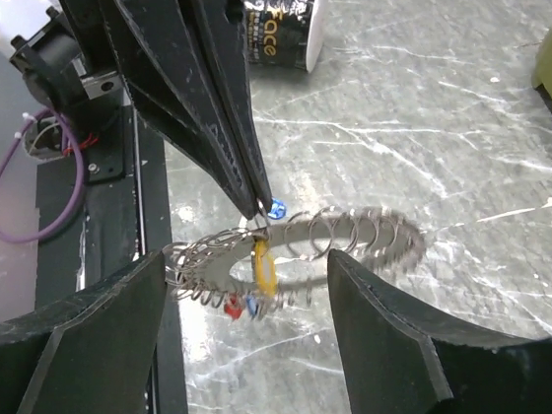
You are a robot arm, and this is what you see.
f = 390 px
- First claim: the yellow tag at pixel x=263, y=251 is closer to the camera than the black can at pixel x=285, y=10. Second claim: the black can at pixel x=285, y=10 is closer to the camera than the yellow tag at pixel x=263, y=251. Which should be accepted, the first claim or the second claim?
= the first claim
- Flicking between left and right images of a stereo camera here, which would appear to jump less: the yellow tag at pixel x=263, y=251 or the black can at pixel x=285, y=10?
= the black can
